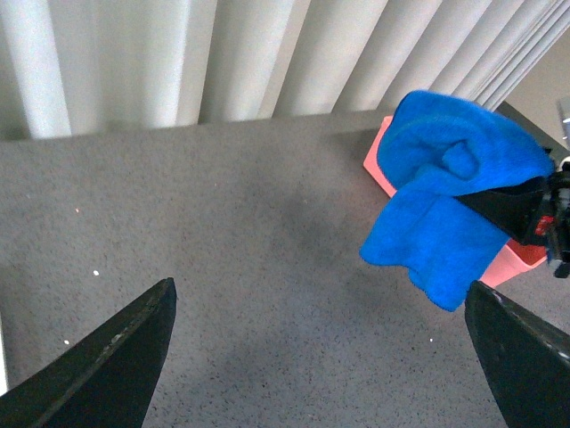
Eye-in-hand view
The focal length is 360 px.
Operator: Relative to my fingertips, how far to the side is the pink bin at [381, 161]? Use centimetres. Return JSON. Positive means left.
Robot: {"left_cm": -7.5}
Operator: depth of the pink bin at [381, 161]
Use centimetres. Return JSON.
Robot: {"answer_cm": 30.9}
